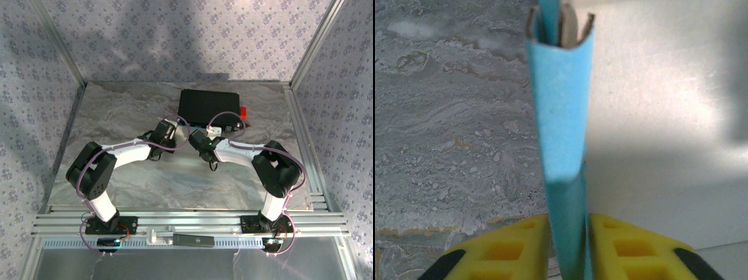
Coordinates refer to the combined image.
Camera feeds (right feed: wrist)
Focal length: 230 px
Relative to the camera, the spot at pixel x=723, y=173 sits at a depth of 0.134 m.
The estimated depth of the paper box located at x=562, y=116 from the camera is 0.053 m.
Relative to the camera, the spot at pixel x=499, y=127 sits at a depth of 0.145 m.
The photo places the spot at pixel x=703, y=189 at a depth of 0.132 m.
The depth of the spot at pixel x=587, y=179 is 0.136 m.
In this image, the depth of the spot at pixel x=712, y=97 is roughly 0.144 m.
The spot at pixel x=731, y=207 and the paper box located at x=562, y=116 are 0.132 m apart.
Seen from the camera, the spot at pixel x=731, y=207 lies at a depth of 0.130 m.
